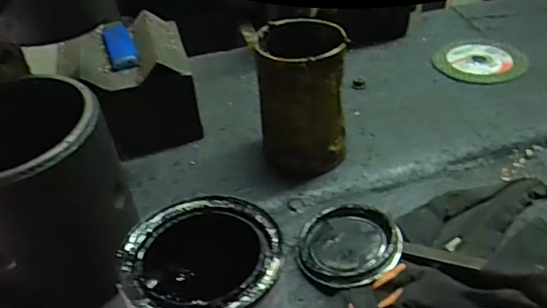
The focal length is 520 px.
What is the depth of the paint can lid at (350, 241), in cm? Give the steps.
Endpoints: (297, 246), (403, 246)
True size ~ 7.7 cm
Apparent size = 403 - 297 = 106 px
Distance from the camera = focal length * true size / apparent size = 520 * 7.7 / 106 = 37.8 cm
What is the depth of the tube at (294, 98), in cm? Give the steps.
Endpoints: (290, 18), (319, 175)
True size ~ 13.6 cm
Apparent size = sqrt((319 - 290)**2 + (175 - 18)**2) = 160 px
Distance from the camera = focal length * true size / apparent size = 520 * 13.6 / 160 = 44.2 cm
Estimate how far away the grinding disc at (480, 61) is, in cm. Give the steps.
Endpoints: (431, 57), (529, 65)
True size ~ 10.9 cm
Apparent size = sqrt((529 - 431)**2 + (65 - 57)**2) = 98 px
Distance from the camera = focal length * true size / apparent size = 520 * 10.9 / 98 = 57.8 cm
